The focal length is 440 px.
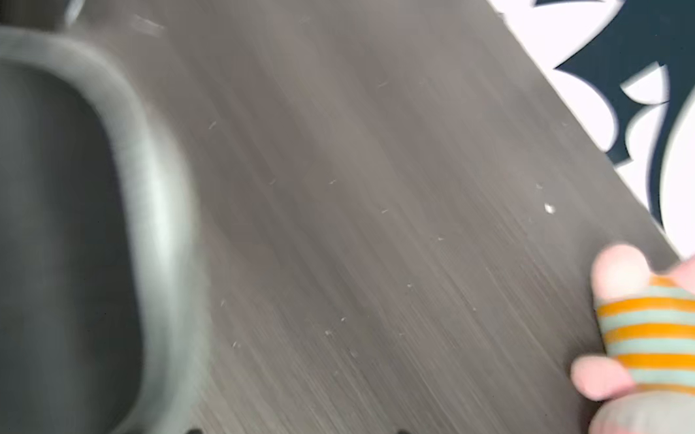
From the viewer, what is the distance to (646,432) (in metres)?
0.299

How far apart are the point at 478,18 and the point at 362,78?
16.6cm

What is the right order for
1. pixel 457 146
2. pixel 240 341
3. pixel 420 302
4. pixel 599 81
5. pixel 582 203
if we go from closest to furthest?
pixel 240 341 < pixel 420 302 < pixel 457 146 < pixel 582 203 < pixel 599 81

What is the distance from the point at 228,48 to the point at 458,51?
8.68 inches

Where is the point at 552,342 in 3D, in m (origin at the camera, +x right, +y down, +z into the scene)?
(0.157, 0.090, 0.357)

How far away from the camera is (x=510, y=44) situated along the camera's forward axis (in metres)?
0.455

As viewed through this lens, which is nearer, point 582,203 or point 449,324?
point 449,324

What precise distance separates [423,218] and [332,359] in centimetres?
12.4

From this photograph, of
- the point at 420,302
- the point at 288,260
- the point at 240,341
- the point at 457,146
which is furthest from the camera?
the point at 457,146

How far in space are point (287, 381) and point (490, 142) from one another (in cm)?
26.1

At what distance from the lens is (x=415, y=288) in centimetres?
32.2

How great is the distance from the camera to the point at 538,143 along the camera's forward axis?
1.390ft

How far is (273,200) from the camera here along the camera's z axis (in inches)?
11.66

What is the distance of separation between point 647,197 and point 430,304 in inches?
12.34

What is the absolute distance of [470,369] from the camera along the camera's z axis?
1.050 ft

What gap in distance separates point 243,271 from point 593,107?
406 millimetres

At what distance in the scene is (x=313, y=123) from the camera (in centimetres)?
32.8

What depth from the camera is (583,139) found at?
0.451 metres

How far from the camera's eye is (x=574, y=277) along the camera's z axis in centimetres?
38.8

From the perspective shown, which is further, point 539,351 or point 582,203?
point 582,203

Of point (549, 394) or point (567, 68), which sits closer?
point (549, 394)

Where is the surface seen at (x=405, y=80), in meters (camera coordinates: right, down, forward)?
(0.048, -0.111, 0.381)

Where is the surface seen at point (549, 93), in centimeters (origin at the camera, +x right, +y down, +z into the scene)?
(20.0, -11.6, 45.4)
